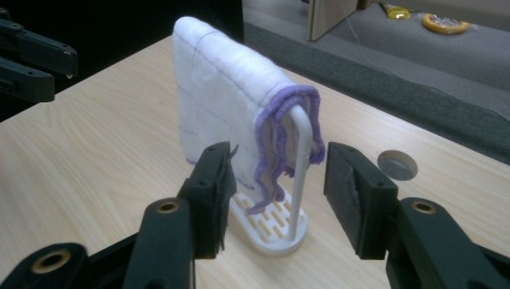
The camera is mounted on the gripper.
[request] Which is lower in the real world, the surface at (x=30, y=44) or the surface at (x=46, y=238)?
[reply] The surface at (x=46, y=238)
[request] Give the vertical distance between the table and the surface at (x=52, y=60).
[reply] 184 millimetres
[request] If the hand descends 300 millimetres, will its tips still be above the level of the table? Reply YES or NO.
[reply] NO
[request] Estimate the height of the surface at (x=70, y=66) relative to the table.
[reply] 178 millimetres
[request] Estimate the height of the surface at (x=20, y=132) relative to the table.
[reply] 0 millimetres
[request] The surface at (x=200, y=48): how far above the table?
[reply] 195 millimetres
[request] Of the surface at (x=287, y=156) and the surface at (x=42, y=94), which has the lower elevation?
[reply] The surface at (x=287, y=156)
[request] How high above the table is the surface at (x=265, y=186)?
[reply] 119 millimetres
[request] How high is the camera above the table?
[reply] 293 millimetres
